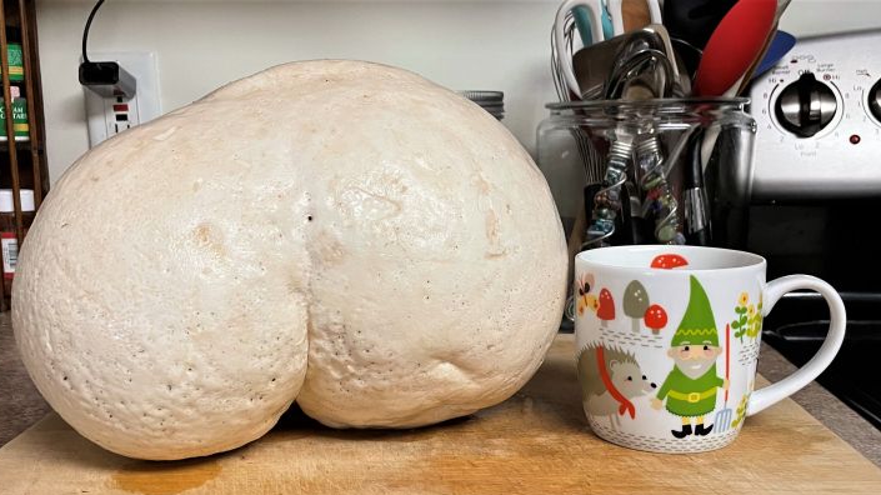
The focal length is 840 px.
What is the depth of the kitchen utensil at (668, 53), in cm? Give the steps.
Endpoints: (652, 22), (686, 96)
True size ≈ 8.6 cm
Size in the image = sqrt((686 - 652)^2 + (96 - 22)^2) = 81 px
Distance from the camera = focal length * true size / size in the image = 840 * 8.6 / 81 = 89.2 cm
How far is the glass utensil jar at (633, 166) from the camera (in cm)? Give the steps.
Endpoints: (537, 160), (754, 160)
True size ≈ 23.9 cm
Size in the image = 754 - 537 = 217 px
Distance from the camera = focal length * true size / size in the image = 840 * 23.9 / 217 = 92.5 cm
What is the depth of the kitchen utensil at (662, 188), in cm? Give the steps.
Endpoints: (643, 135), (678, 244)
True size ≈ 12.4 cm
Size in the image = sqrt((678 - 643)^2 + (244 - 135)^2) = 114 px
Distance from the camera = focal length * true size / size in the image = 840 * 12.4 / 114 = 91.4 cm
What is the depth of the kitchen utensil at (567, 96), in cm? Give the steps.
Endpoints: (572, 11), (588, 184)
True size ≈ 20.2 cm
Size in the image = sqrt((588 - 572)^2 + (184 - 11)^2) = 174 px
Distance from the camera = focal length * true size / size in the image = 840 * 20.2 / 174 = 97.5 cm
